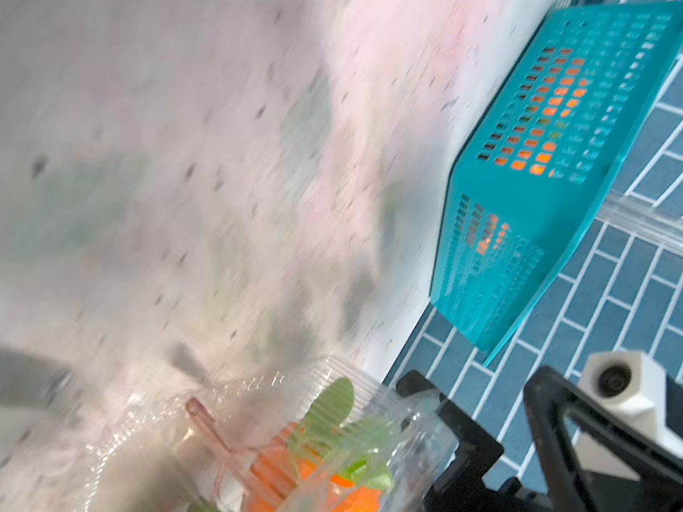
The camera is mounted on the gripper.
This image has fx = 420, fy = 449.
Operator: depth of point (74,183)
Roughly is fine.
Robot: Somewhere near 81 mm.
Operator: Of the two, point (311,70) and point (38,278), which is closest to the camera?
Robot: Closer: point (38,278)
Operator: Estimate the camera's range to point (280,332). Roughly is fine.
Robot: Depth: 202 mm.
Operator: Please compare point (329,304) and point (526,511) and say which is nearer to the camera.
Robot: Point (526,511) is closer to the camera.
